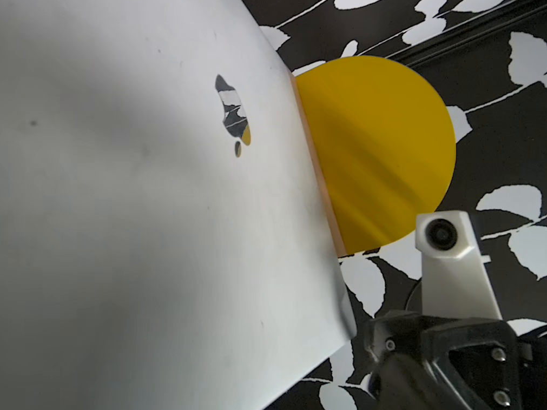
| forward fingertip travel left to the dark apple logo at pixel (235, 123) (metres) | 0.127 |
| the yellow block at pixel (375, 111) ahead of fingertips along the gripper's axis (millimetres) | 296 |
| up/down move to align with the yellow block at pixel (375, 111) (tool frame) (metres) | down by 0.034 |
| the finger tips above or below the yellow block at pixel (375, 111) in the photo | below |
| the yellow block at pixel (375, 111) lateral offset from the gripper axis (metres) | right by 0.157 |
